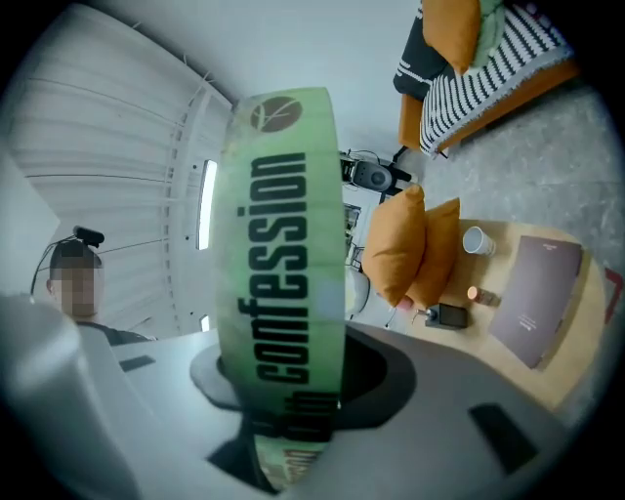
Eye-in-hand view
Please tell me the depth of the spot at pixel (439, 225) as seen from the camera.
(A) 0.8ft
(B) 2.3ft
(C) 1.3ft
(D) 0.4ft
C
How much distance separates the camera from the spot at pixel (340, 143)?
(A) 8.0ft
(B) 12.7ft
A
need distance the spot at pixel (340, 143) to the spot at pixel (439, 225)
(A) 9.3ft
(B) 17.3ft
A
0.23ft — is the spot at pixel (224, 323) closer than that to the camera?
(A) No
(B) Yes
B
Looking at this photo, what's the depth of the spot at pixel (427, 176)?
(A) 4.3ft
(B) 2.7ft
(C) 1.6ft
A
Give the depth of the spot at pixel (429, 296) relative to the camera.
(A) 10.4ft
(B) 5.3ft
(C) 2.7ft
(D) 1.3ft
D
Compute the depth of the spot at pixel (362, 191) in camera coordinates.
(A) 20.0ft
(B) 9.4ft
B
From this vantage point, how far off is the spot at pixel (413, 171)?
(A) 5.5ft
(B) 2.8ft
(C) 1.4ft
(D) 0.7ft
A
